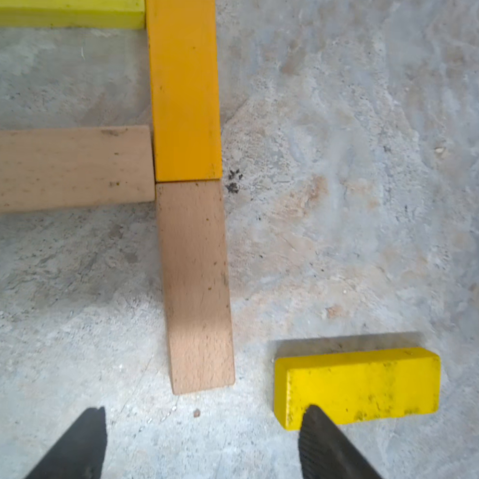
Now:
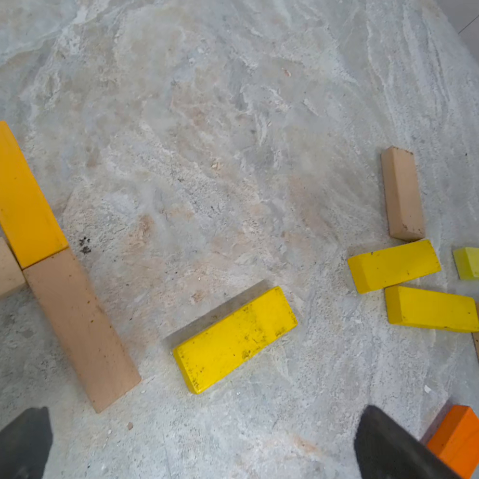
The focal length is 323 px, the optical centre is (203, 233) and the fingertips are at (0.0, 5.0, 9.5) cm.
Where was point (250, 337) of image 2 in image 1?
[375, 399]
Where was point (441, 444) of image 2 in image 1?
out of view
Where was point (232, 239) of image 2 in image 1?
[408, 263]
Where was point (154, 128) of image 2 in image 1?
[389, 54]
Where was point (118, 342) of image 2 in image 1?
[228, 328]
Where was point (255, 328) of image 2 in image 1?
[386, 392]
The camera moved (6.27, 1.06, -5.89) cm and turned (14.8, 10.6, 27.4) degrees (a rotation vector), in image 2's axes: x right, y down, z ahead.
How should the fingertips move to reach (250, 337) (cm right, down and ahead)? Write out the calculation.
In image 1: (375, 399)
Lens distortion: small
Corrected for the turn = (375, 399) rotated by (-14.8, -10.6, -27.4) degrees = (400, 399)
Shift in x = 400 - 250 = 150 px
Pixels from centre = 400 - 203 = 197 px
Depth = (focal length × move right - pixels from centre × move ahead) / shift = (323 × 6.27 - 197 × (-5.89)) / 150 = (2025.21 - (-1160.33)) / 150 = 3185.54 / 150 = 21.2 cm
Right of the camera ≈ 3.2 cm
Down from the camera ≈ 6.4 cm
Offset = (right, down, depth) - fingertips = (3.2, 6.4, 21.2) - (0.0, 5.0, 9.5) = (3.2, 1.4, 11.7) cm
Would closing now pinch that exact spot? no
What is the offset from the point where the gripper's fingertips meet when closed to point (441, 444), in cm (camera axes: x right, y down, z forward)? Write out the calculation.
In image 1: out of view, so can't triangulate
Depth by eye ≈ 24.7 cm
Right of the camera ≈ 18.4 cm
Down from the camera ≈ 15.1 cm
Offset = (right, down, depth) - fingertips = (18.4, 15.1, 24.7) - (0.0, 5.0, 9.5) = (18.4, 10.1, 15.2) cm
Would closing now pinch that exact spot? no
